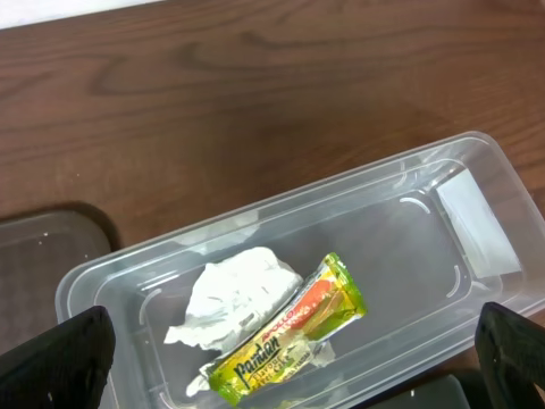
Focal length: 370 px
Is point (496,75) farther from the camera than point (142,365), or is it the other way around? Point (496,75).
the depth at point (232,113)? 37.3 cm.
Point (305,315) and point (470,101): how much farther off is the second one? 11.6 cm.
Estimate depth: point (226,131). 36.7 cm.
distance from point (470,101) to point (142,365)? 41.4 cm.
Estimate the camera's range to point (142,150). 35.5 cm.
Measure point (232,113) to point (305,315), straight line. 21.0 cm.
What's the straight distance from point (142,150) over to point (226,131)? 8.2 cm.
